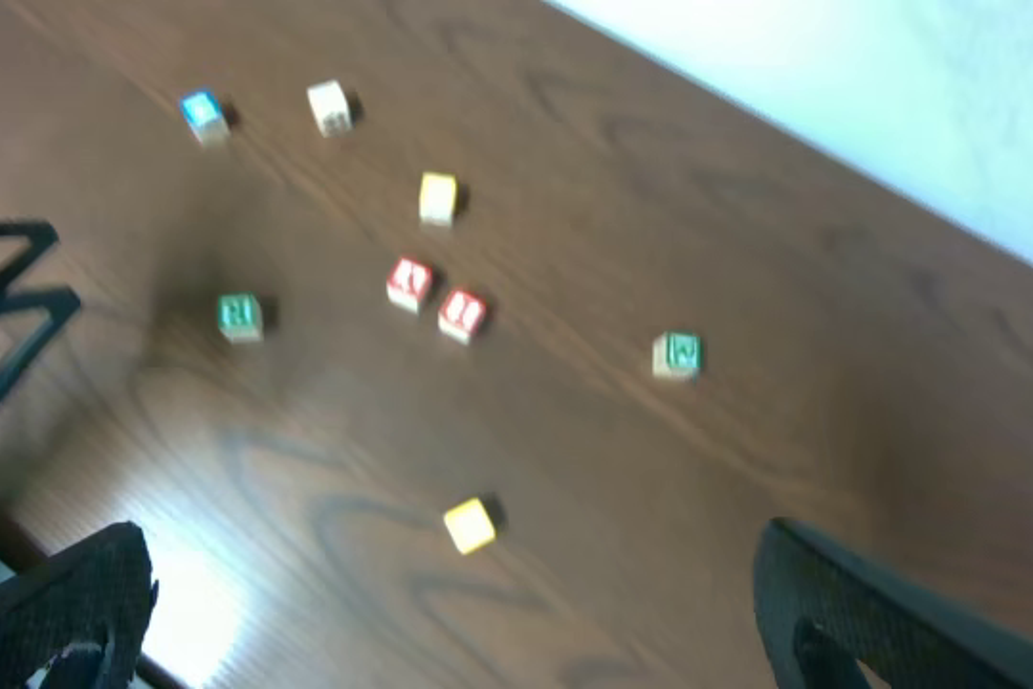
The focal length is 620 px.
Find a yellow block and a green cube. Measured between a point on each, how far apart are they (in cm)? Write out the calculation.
Yellow block: at (471, 527), depth ≈ 47.7 cm
Green cube: at (680, 345), depth ≈ 52.7 cm
Gap in the image plane ≈ 22.7 cm
Depth gap = 52.7 - 47.7 = 5.0 cm
Distance = √(gap in the image plane² + depth gap²) = √(22.7² + 5.0²) = 23.2 cm
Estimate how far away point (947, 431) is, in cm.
54.2
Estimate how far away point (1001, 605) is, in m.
0.500
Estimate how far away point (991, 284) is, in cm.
58.9
